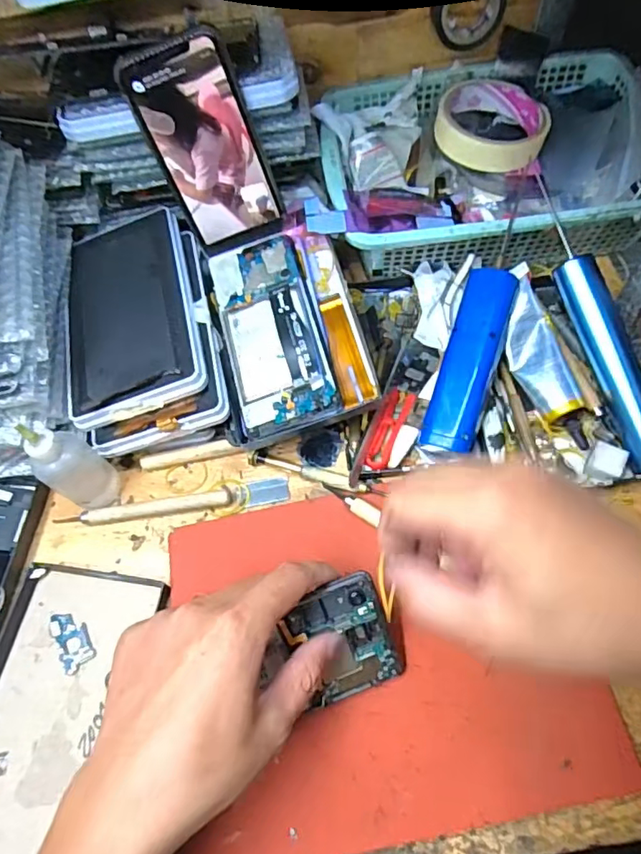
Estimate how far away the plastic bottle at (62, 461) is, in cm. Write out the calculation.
Edge pixels: (16, 426), (117, 501)
Real size across the line of sight ≈ 8.4 cm
Apparent size = √((117 - 16)² + (501 - 426)²) = 126 px
Focal length ≈ 550 px
Depth = focal length · real size / apparent size = 550 · 8.4 / 126 = 36.7 cm
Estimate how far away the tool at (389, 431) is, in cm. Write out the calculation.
Edge pixels: (404, 391), (368, 469)
Real size across the line of sight ≈ 6.3 cm
Apparent size = √((404 - 368)² + (469 - 391)²) = 86 px
Depth = focal length · real size / apparent size = 550 · 6.3 / 86 = 40.3 cm
